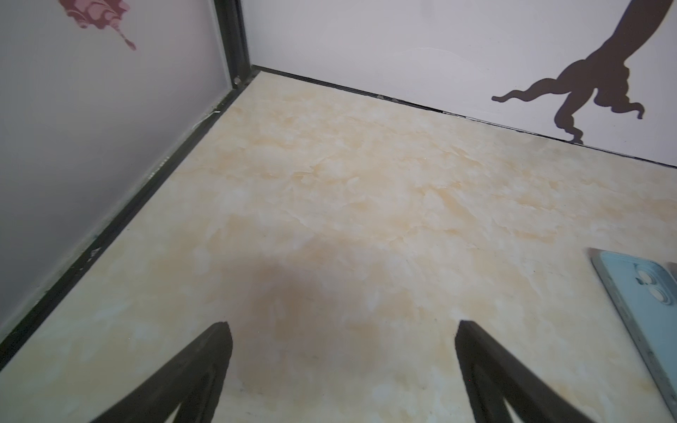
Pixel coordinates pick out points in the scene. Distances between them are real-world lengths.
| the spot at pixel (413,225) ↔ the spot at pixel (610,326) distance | 19.5 cm |
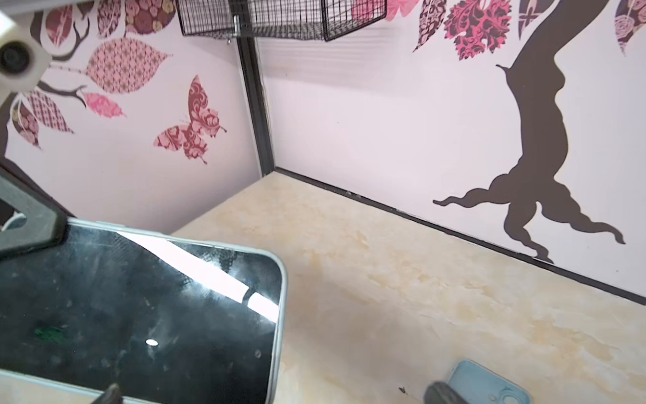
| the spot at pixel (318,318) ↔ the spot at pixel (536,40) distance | 45.1 cm |
